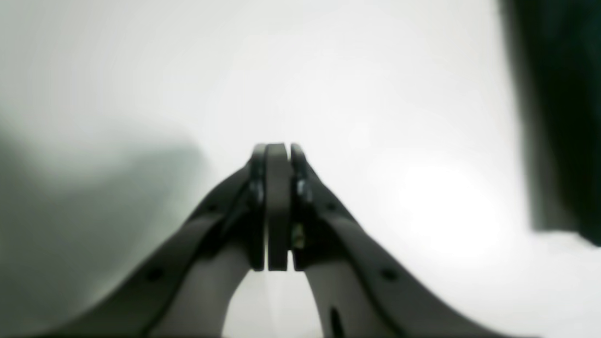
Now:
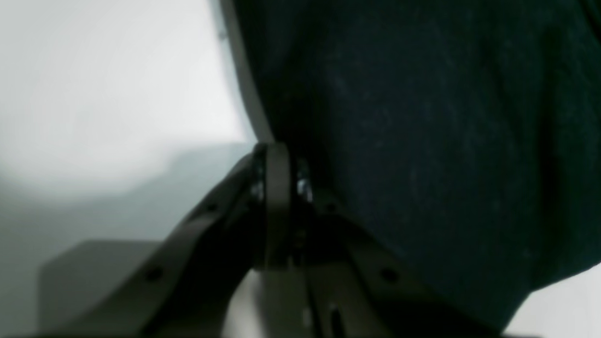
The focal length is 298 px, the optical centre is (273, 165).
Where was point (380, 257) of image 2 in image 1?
on the gripper
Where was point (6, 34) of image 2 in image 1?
[388, 4]
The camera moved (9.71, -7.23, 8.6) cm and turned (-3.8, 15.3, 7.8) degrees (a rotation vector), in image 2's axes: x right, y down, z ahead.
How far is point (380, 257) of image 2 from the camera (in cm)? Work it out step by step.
In image 1: it moves with the camera, so can't triangulate
Depth ≈ 6.9 cm
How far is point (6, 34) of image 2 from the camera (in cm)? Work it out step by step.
In image 1: (388, 4)
Lens distortion: small
Without the rotation = (388, 4) rotated by (3.8, -15.3, -7.8) degrees = (283, -21)
Shift in x = 283 - 6 = 277 px
Pixels from centre = 283 - 273 = 10 px
Depth = (focal length · move right - pixels from centre · move ahead) / shift = (298 · 9.71 - 10 · 8.6) / 277 = (2893.58 - 86) / 277 = 2807.58 / 277 = 10.1 cm
